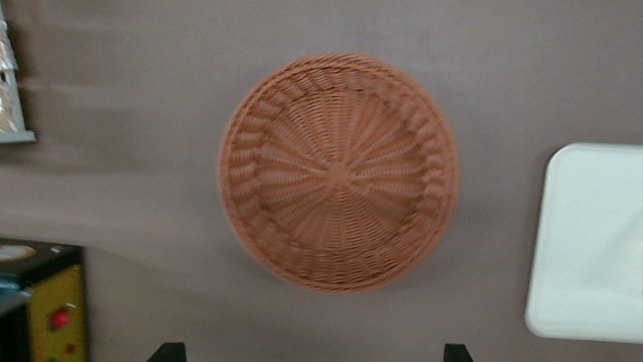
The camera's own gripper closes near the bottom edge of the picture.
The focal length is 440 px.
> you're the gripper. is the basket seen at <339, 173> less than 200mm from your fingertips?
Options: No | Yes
No
